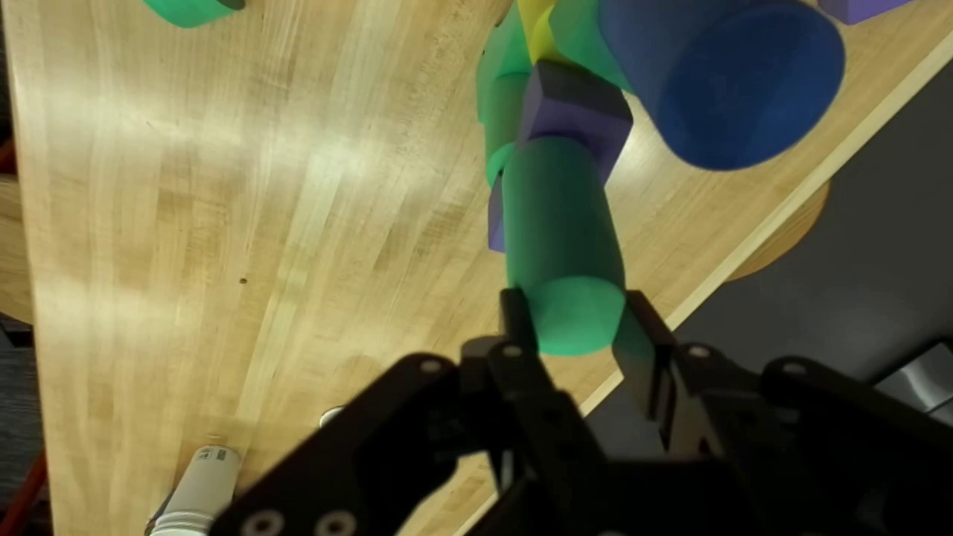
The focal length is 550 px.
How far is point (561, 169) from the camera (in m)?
0.18
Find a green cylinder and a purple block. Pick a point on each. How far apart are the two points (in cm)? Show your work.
Green cylinder: at (563, 255), depth ≈ 15.5 cm
Purple block: at (577, 110), depth ≈ 20.1 cm
Offset in the image plane ≈ 5.6 cm
Depth offset = 20.1 - 15.5 = 4.6 cm
Distance = √(offset in the image plane² + depth offset²) = √(5.6² + 4.6²) = 7.2 cm
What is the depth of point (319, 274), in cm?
51.1
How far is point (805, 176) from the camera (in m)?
0.45
